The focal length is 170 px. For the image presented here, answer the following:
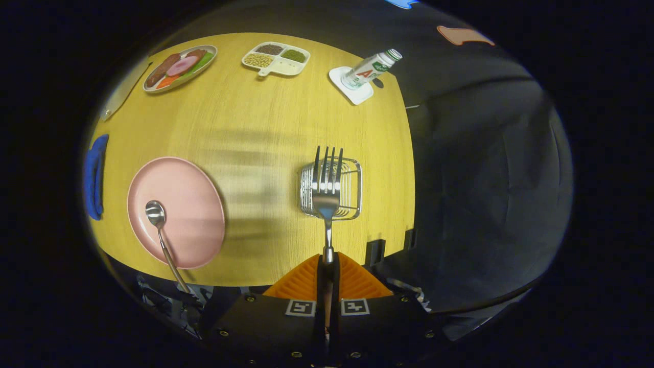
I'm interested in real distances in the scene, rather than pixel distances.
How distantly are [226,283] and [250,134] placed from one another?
0.329 meters

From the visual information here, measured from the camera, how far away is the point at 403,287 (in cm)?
106.9

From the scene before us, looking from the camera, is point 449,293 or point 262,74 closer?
point 262,74

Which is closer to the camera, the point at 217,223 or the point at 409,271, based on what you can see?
the point at 217,223

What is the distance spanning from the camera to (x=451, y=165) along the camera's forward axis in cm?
63.0

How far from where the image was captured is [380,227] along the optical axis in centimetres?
44.2

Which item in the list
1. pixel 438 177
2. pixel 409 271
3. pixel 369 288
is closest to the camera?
pixel 369 288

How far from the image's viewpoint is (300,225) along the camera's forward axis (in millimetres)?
315

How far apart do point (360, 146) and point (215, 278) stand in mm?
470

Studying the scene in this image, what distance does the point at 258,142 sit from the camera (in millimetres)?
277

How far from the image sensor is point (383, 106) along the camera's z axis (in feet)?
1.555

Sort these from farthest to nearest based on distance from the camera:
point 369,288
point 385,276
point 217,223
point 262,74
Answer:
point 385,276, point 262,74, point 217,223, point 369,288

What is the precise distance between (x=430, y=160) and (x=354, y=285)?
818 millimetres

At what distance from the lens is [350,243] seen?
1.255 ft

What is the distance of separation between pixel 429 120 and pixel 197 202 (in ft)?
2.912

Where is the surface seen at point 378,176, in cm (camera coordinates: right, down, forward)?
(12.6, -4.4, 43.7)

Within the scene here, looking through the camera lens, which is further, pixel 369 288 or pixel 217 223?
pixel 217 223

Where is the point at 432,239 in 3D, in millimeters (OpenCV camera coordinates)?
(609, 340, 839)

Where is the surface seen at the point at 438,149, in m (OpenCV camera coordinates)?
(0.505, -0.223, 0.653)

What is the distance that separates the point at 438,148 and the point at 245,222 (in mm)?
813

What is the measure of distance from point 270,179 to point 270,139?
0.284 feet

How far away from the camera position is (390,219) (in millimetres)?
465

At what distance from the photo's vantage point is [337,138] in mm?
370
